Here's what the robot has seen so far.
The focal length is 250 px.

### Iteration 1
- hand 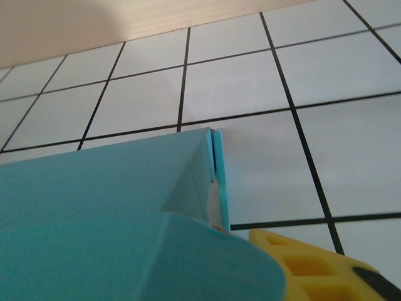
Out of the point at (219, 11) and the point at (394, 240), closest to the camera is the point at (394, 240).
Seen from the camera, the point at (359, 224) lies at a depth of 14.0 centimeters.
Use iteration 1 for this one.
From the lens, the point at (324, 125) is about 19.0 centimeters away.

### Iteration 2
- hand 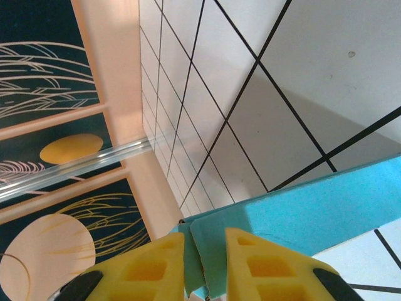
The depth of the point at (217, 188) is 41.0 centimeters.
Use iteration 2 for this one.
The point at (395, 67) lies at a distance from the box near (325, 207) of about 8.1 centimeters.
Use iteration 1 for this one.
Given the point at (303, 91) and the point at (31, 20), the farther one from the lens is the point at (31, 20).
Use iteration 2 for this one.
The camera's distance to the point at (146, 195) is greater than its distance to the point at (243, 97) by 59.1 centimeters.
